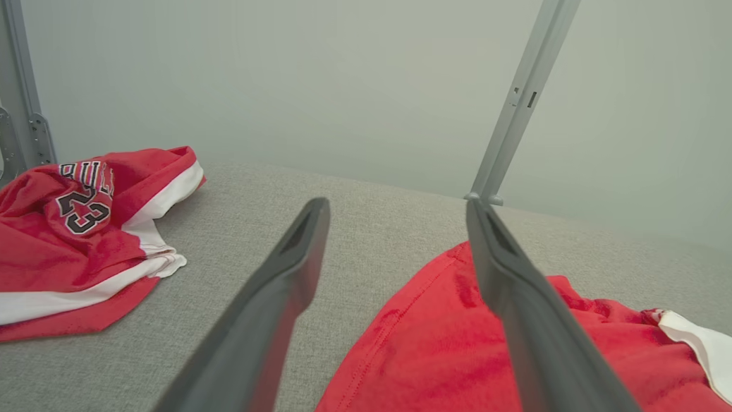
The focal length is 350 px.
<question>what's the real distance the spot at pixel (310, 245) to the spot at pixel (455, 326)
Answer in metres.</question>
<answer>The distance from the spot at pixel (310, 245) to the spot at pixel (455, 326) is 0.213 metres.</answer>
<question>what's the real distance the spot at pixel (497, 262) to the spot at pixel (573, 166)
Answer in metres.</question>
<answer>The distance from the spot at pixel (497, 262) to the spot at pixel (573, 166) is 0.860 metres.</answer>
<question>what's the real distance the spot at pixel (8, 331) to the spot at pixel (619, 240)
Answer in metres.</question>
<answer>The distance from the spot at pixel (8, 331) to the spot at pixel (619, 240) is 0.668 metres.</answer>
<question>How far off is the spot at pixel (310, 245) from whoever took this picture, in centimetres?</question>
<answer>From the lens, the spot at pixel (310, 245) is about 8.8 centimetres away.</answer>
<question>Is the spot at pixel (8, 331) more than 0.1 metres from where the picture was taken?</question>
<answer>yep</answer>
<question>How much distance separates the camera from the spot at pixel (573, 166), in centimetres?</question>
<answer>The spot at pixel (573, 166) has a depth from the camera of 79.4 centimetres.</answer>
